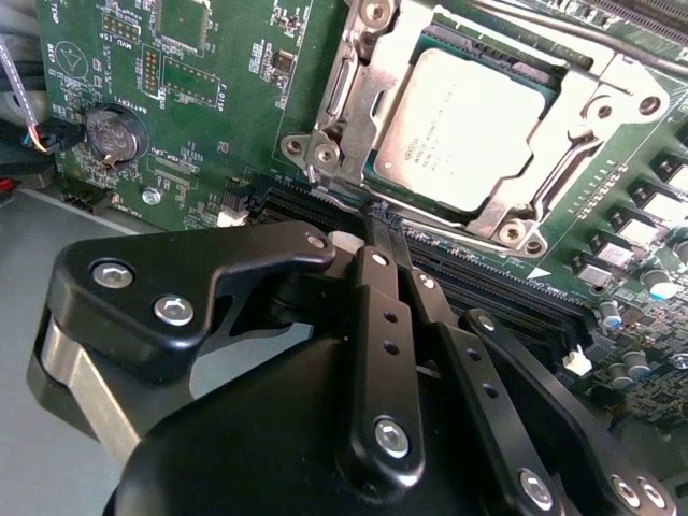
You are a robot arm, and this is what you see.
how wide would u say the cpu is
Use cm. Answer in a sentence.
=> Edge to edge, the cpu spans 4.3 cm.
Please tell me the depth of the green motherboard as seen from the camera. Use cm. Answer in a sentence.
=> The green motherboard sits 15.2 cm from the camera.
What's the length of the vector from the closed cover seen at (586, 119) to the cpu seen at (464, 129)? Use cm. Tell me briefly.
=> Straight-line distance, the closed cover to the cpu: 3.4 cm.
